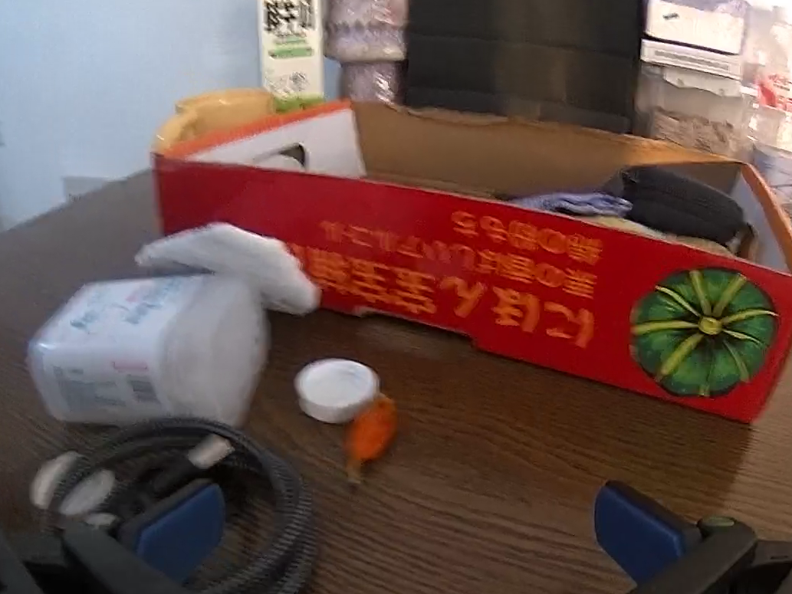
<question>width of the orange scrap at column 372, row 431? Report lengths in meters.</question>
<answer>0.017 meters</answer>
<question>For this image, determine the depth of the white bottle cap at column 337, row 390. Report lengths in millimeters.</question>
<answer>218 millimeters</answer>
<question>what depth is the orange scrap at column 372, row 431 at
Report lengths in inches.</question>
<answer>7.8 inches</answer>
